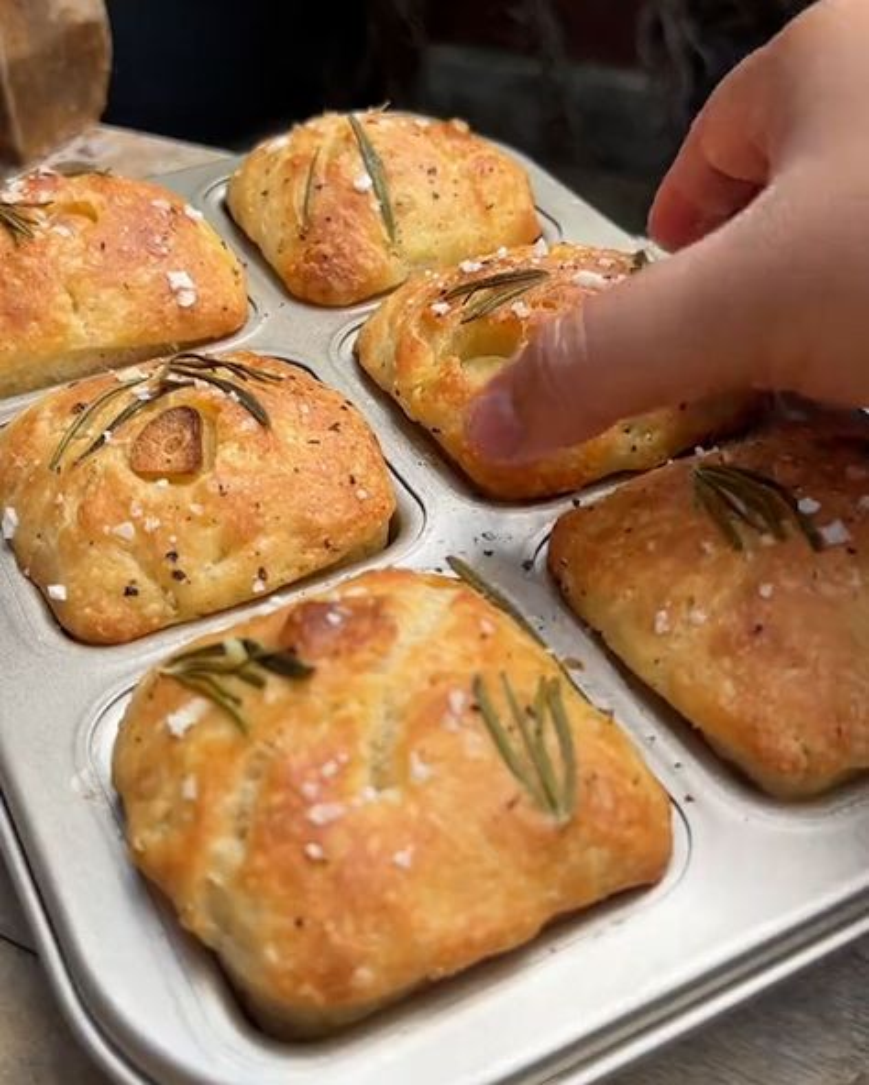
The baked focaccia roll at (378, 796) has a width of 76 millimetres.
The physical length of the herb garnish at (165, 387) comes to roughly 41 millimetres.
Of the baked focaccia roll at (378, 796) and the herb garnish at (165, 387), the one with the larger depth is the herb garnish.
